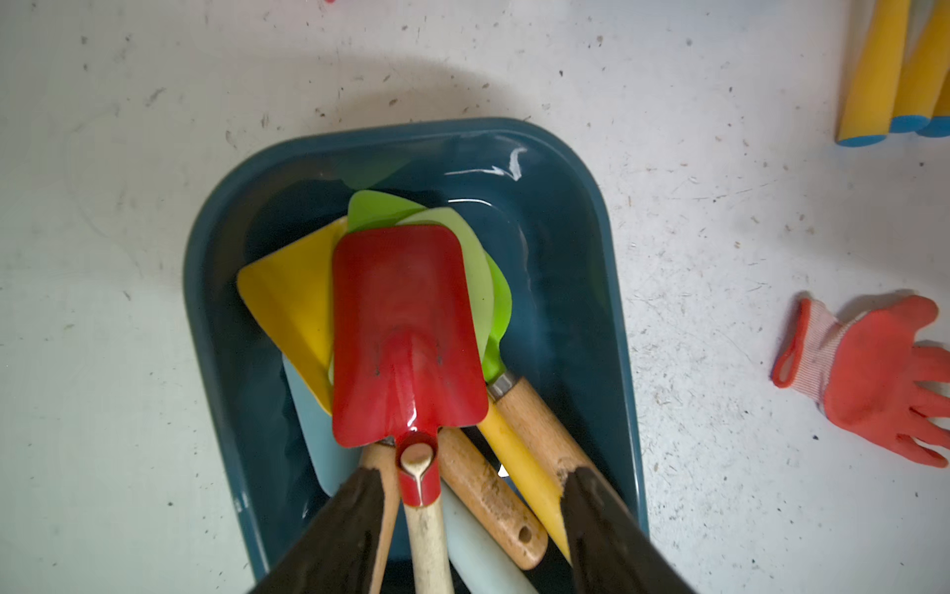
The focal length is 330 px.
How far is the red shovel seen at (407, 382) from the end effector fingertips?
Answer: The red shovel is 5.9 centimeters away.
